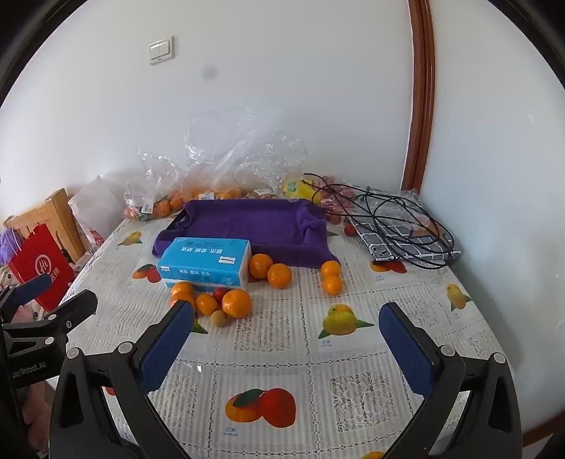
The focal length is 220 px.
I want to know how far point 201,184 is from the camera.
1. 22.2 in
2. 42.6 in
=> 1. 22.2 in
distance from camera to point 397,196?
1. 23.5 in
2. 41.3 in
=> 1. 23.5 in
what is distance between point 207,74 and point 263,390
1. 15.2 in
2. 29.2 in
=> 2. 29.2 in
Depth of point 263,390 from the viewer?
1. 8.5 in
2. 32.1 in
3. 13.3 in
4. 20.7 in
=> 1. 8.5 in
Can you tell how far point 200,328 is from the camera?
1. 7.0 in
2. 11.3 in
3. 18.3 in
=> 2. 11.3 in
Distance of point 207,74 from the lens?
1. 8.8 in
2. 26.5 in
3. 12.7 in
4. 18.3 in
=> 4. 18.3 in
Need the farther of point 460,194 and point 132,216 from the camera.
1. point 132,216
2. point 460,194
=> 1. point 132,216
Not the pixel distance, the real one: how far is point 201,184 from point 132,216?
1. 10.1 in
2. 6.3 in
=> 1. 10.1 in
